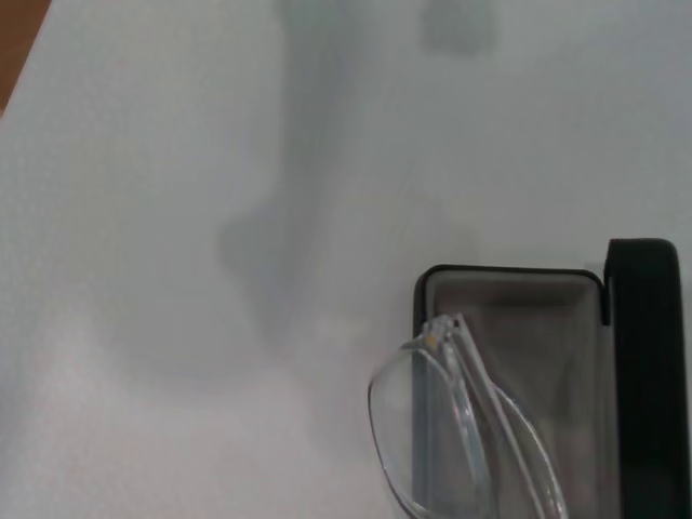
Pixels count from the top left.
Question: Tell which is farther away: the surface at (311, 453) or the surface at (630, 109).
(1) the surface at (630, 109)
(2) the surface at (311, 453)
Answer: 1

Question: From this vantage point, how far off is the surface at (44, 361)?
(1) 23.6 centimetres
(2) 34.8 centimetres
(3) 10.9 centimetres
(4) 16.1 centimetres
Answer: 1

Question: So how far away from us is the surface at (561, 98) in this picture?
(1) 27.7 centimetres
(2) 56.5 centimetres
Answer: 1

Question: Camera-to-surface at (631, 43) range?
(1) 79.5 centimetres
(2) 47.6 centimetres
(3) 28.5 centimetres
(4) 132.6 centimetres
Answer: 3

